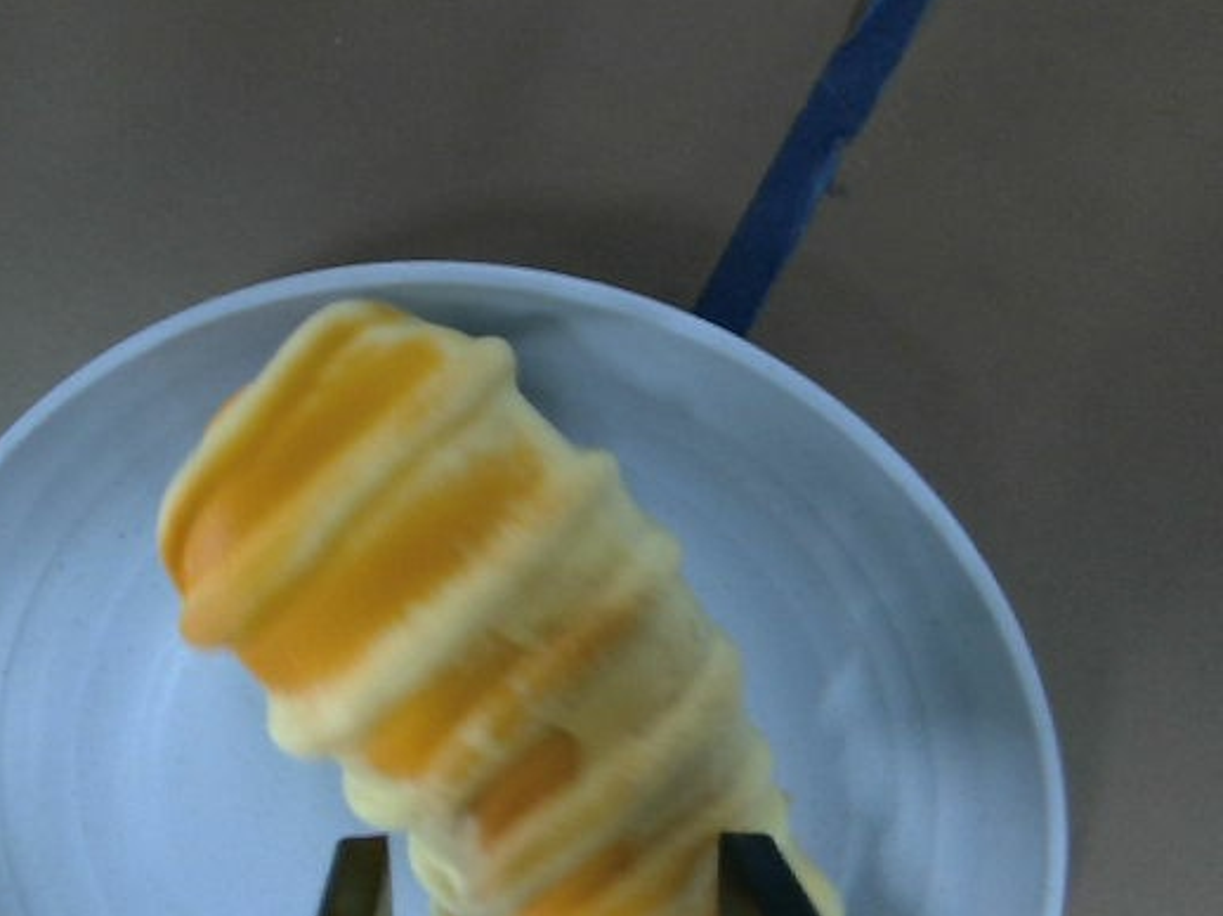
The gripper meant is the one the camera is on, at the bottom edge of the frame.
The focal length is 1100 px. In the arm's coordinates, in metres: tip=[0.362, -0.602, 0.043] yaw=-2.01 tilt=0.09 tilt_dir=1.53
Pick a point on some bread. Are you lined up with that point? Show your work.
Bread: at (463, 619)
Where the gripper would land: (553, 895)
Offset right in the image ≈ -0.012 m
Offset up in the image ≈ 0.042 m
Image right, in the arm's axes = (cos(yaw), sin(yaw)) = (cos(-2.01), sin(-2.01)) = (-0.425, -0.905)
Image up, in the arm's axes = (-sin(yaw), cos(yaw)) = (0.905, -0.425)
Move = offset right × image right + offset up × image up = -0.012 × (-0.425, -0.905) + 0.042 × (0.905, -0.425) = (0.043, -0.007) m
Target = tip + move = (0.362, -0.602) + (0.043, -0.007) = (0.405, -0.609) m
Length of the move = √(0.043² + (-0.007)²) = 0.044 m
Lined up (within 0.02 m)? 0.044 ≥ 0.02, so no
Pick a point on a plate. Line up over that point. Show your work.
Plate: at (93, 836)
Where the gripper would land: (553, 895)
Offset right in the image ≈ -0.087 m
Offset up in the image ≈ -0.010 m (measured parallel to the ground, though from here the point appears above the landing spot)
Image right, in the arm's axes = (cos(yaw), sin(yaw)) = (cos(-2.01), sin(-2.01)) = (-0.425, -0.905)
Image up, in the arm's axes = (-sin(yaw), cos(yaw)) = (0.905, -0.425)
Move = offset right × image right + offset up × image up = -0.087 × (-0.425, -0.905) + (-0.010) × (0.905, -0.425) = (0.028, 0.083) m
Target = tip + move = (0.362, -0.602) + (0.028, 0.083) = (0.390, -0.519) m
Length of the move = √(0.028² + 0.083²) = 0.088 m
Lined up to begin with (within 0.02 m)? 0.088 ≥ 0.02, so no
